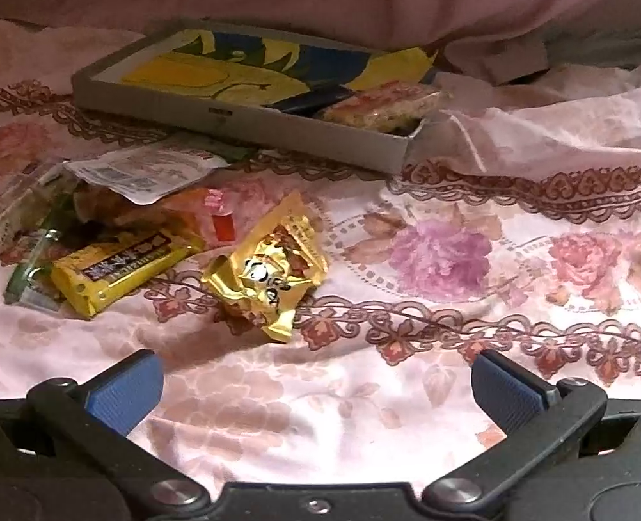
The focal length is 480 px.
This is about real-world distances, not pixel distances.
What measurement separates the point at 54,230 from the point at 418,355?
284mm

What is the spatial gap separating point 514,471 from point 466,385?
0.715 ft

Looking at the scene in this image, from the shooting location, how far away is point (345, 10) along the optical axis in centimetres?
61.5

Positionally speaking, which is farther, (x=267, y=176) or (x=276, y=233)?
(x=267, y=176)

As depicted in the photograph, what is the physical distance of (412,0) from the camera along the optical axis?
56.7 cm

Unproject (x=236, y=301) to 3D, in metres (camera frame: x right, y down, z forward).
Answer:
(-0.047, 0.023, 0.262)

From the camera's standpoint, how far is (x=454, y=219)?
380mm

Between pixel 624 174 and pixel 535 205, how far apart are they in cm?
10.7

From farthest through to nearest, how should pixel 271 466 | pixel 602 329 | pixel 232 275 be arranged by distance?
pixel 602 329
pixel 232 275
pixel 271 466

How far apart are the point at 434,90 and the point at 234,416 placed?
0.333m

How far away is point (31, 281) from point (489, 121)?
16.14 inches

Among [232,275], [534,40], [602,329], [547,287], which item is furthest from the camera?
[534,40]

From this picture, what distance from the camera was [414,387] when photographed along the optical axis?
0.270m

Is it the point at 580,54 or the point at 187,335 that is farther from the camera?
the point at 580,54

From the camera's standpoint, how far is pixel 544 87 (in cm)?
55.5

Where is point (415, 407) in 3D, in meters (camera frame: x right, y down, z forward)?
(0.054, 0.084, 0.261)

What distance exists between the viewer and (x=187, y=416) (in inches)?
9.37

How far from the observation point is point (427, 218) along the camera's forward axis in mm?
377

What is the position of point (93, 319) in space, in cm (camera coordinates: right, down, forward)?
(-14.6, 3.9, 28.1)

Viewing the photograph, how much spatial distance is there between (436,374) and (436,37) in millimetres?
508

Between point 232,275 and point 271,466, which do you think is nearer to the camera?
point 271,466

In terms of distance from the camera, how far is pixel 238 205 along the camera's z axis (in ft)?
1.247

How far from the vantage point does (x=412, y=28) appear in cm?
59.7
